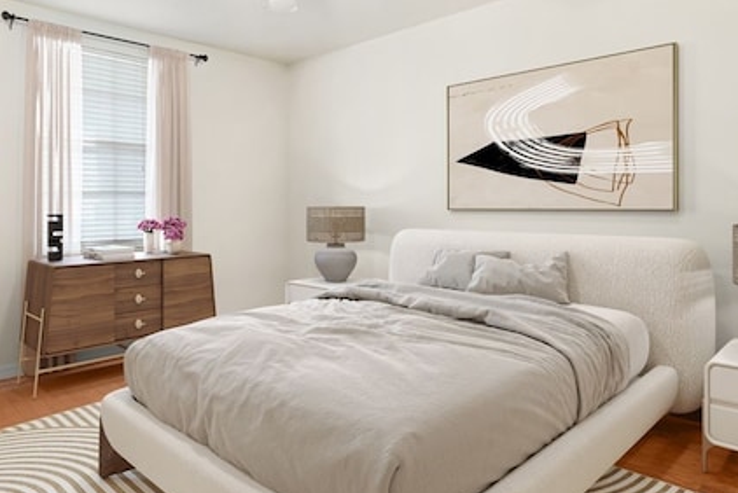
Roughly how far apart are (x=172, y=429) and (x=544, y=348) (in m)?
1.49

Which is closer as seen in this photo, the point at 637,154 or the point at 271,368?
the point at 271,368

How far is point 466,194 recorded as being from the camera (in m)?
4.01

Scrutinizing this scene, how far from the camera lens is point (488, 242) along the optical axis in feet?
12.0

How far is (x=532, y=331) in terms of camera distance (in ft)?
7.83

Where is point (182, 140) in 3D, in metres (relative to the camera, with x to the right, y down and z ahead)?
(-1.60, -0.91, 4.35)

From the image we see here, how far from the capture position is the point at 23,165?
136 inches

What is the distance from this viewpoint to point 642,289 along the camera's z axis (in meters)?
3.12

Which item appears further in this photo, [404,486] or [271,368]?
[271,368]

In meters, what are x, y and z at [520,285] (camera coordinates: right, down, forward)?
(0.83, 0.21, 3.16)

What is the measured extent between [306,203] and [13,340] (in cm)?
273

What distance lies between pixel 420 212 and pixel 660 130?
1.71m

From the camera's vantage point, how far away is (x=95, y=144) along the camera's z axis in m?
3.91

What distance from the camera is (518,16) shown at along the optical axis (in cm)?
368

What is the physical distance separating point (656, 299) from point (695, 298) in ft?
0.55

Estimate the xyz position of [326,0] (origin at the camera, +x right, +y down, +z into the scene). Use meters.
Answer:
(-0.30, -1.72, 3.60)

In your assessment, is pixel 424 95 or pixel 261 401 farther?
pixel 424 95

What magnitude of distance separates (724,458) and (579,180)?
1.60m

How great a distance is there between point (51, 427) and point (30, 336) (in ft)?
2.92

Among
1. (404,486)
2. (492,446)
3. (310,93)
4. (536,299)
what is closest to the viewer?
(404,486)

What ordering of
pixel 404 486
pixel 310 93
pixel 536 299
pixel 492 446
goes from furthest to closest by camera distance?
1. pixel 310 93
2. pixel 536 299
3. pixel 492 446
4. pixel 404 486

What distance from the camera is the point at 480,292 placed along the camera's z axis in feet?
10.5

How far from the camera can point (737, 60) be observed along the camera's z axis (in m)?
2.97
